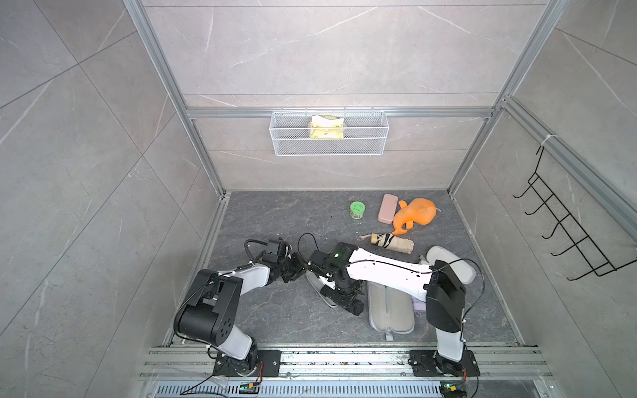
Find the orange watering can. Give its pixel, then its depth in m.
(422, 211), 1.056 m
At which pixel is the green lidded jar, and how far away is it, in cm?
(357, 208), 110.2 cm
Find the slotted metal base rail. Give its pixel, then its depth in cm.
(285, 372), 73.9 cm
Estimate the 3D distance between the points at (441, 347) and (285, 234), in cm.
69.5
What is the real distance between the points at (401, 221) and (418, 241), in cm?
10.9
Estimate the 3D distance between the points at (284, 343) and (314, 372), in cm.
12.7
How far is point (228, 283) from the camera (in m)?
0.485
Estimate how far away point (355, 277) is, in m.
0.566
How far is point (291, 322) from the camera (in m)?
0.836
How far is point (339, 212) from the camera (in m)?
1.147
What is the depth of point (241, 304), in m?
0.876
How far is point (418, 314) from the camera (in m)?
0.847
